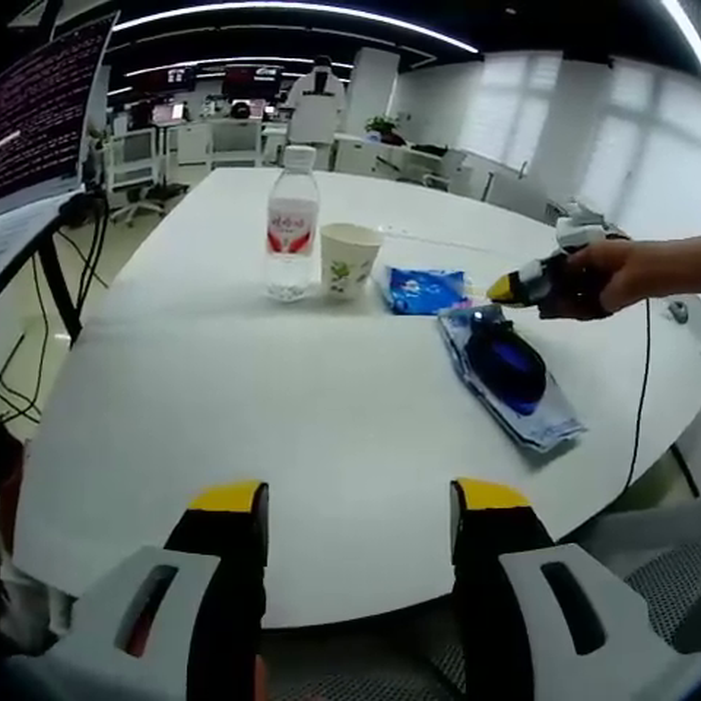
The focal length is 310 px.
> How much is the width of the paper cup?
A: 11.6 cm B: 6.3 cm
B
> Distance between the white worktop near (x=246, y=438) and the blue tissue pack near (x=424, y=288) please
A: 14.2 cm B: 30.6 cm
B
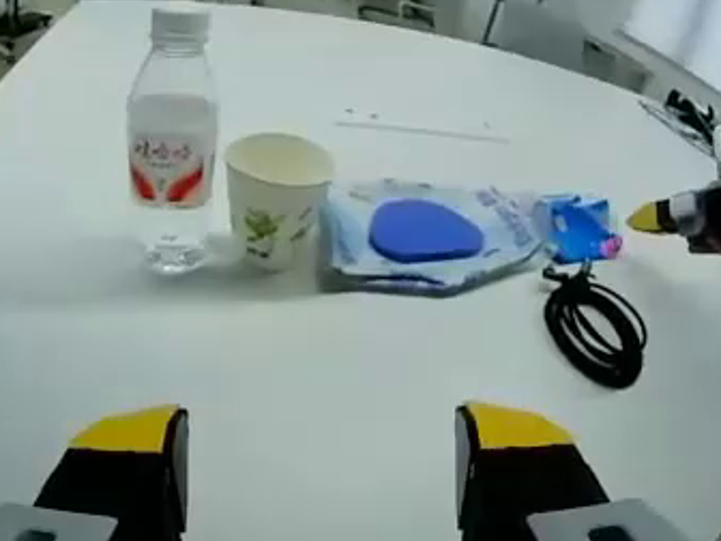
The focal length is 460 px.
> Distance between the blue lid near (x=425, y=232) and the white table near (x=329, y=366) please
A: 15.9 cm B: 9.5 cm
A
